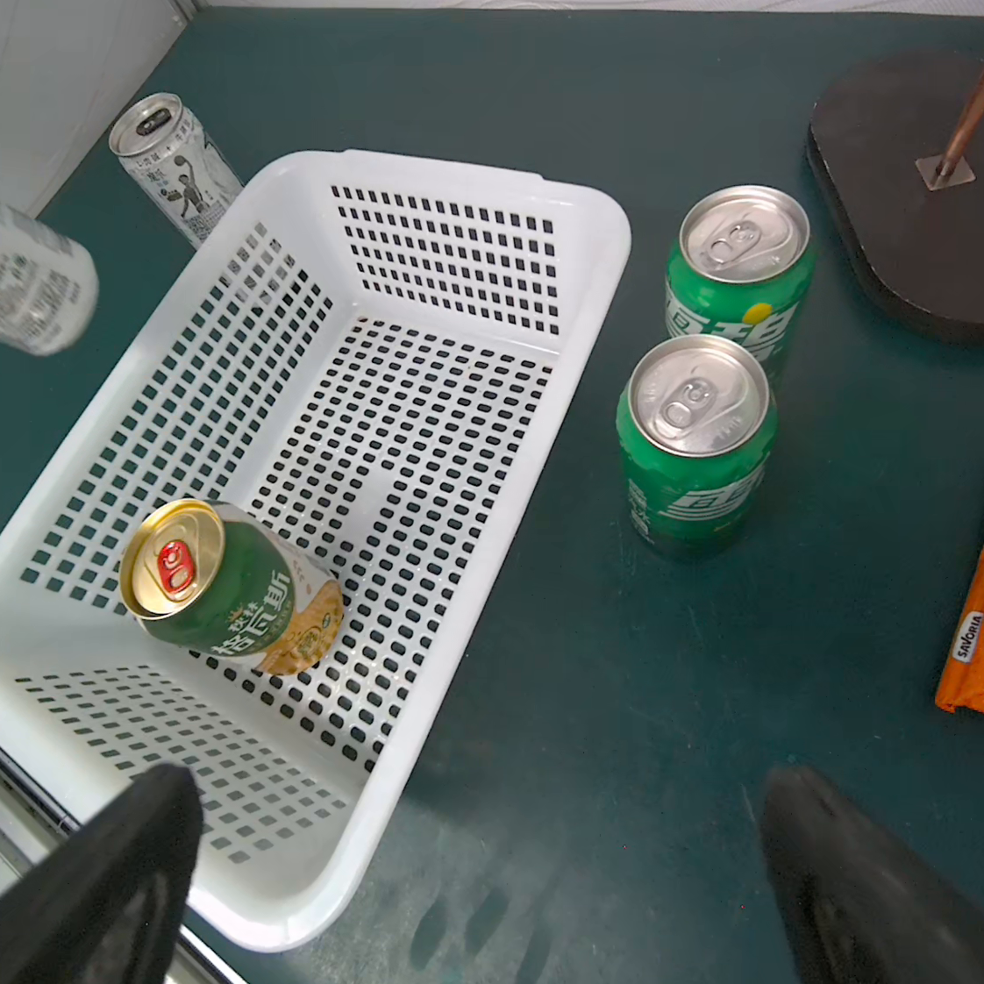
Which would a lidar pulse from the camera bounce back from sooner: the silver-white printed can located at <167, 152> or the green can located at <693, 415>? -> The green can.
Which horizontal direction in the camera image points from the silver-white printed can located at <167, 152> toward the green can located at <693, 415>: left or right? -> Right.
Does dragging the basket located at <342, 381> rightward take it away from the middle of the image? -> No.
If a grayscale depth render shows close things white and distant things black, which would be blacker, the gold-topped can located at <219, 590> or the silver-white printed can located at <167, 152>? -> The silver-white printed can.
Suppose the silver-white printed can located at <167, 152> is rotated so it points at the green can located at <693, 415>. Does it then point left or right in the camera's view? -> Right.
